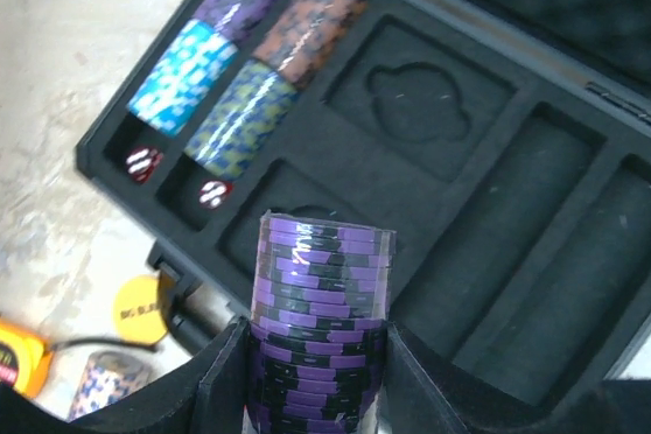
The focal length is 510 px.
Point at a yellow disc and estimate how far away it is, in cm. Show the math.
Position in the image: (139, 303)
Edges: (135, 277), (142, 342)
Size in the image = sqrt((142 - 135)^2 + (342 - 277)^2) = 65 px
Real size ≈ 4.6 cm
Depth = focal length * real size / size in the image = 510 * 4.6 / 65 = 36.1 cm
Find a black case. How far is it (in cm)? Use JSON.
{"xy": [606, 36], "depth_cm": 26.8}
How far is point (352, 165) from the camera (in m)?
0.289
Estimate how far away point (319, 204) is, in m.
0.302
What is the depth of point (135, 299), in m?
0.360
